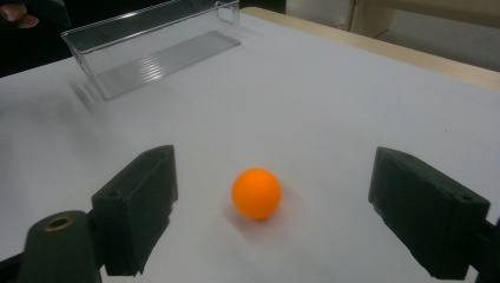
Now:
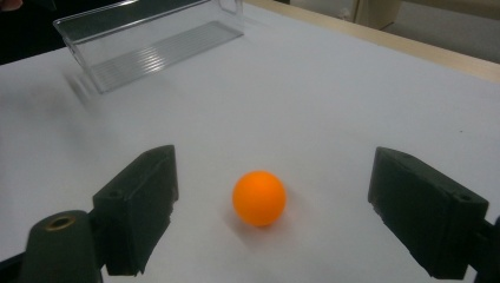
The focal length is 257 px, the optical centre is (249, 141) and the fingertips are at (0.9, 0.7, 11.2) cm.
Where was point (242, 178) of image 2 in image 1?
[240, 175]
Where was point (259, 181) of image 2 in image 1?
[256, 178]
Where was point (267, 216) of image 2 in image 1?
[264, 211]
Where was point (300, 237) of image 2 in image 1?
[295, 232]
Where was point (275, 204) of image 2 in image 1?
[272, 200]
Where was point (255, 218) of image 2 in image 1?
[253, 213]
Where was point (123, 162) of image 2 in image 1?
[126, 162]
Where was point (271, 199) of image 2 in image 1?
[268, 195]
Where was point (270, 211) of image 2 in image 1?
[267, 206]
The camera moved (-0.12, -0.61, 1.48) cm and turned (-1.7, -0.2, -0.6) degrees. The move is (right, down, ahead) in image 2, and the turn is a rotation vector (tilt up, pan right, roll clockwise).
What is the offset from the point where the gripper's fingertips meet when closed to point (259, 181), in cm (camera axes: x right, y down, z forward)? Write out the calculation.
Same point in image 1: (256, 178)
Lens distortion: small
Corrected for the turn = (256, 178) rotated by (1.7, 0.2, 0.6) degrees = (257, 170)
Disparity in y = 170 - 181 = -11 px
Pixels from centre = 170 - 141 = 29 px
Depth = (focal length * move down - pixels from centre * move ahead) / disparity = (257 * (-0.61) - 29 * 1.48) / (-11) = (-156.77 - 42.92) / (-11) = -199.69 / (-11) = 18.2 cm
Right of the camera = (x - centre x) * depth / focal length = (259 - 249) * 18.2 / 257 = 0.7 cm
Down from the camera = (y - centre y) * depth / focal length = (181 - 141) * 18.2 / 257 = 2.8 cm
From the fingertips = (right, down, depth) - fingertips = (0.7, 2.8, 18.2) - (0.9, 0.7, 11.2) = (-0.2, 2.1, 7.0) cm
Between the fingers? no
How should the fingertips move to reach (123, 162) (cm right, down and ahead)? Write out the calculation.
Same point in image 1: (126, 162)
Lens distortion: small
Corrected for the turn = (126, 162) rotated by (1.7, 0.2, 0.6) degrees = (127, 153)
Disparity in y = 153 - 162 = -9 px, too small to triangulate
Estimated depth: about 25.6 cm
Right of the camera = (x - centre x) * depth / focal length = (123 - 249) * 25.6 / 257 = -12.6 cm
Down from the camera = (y - centre y) * depth / focal length = (162 - 141) * 25.6 / 257 = 2.1 cm
From the fingertips = (right, down, depth) - fingertips = (-12.6, 2.1, 25.6) - (0.9, 0.7, 11.2) = (-13.5, 1.4, 14.4) cm
Between the fingers? no
